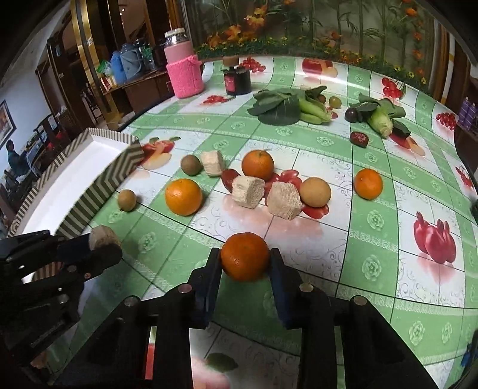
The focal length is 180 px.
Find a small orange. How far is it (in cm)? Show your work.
Position in the image: (245, 256)
Edges: (220, 257), (269, 257)
Span in the image = 269 - 220 = 49 px
Actual span ≈ 3.1 cm
Distance from the camera = focal length · actual span / span in the image = 180 · 3.1 / 49 = 11.4 cm
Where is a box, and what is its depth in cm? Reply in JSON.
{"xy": [90, 206], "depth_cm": 16.8}
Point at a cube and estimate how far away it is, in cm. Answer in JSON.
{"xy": [102, 237], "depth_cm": 10.9}
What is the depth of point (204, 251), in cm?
14.5
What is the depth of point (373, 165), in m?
0.184
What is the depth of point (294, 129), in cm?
23.8
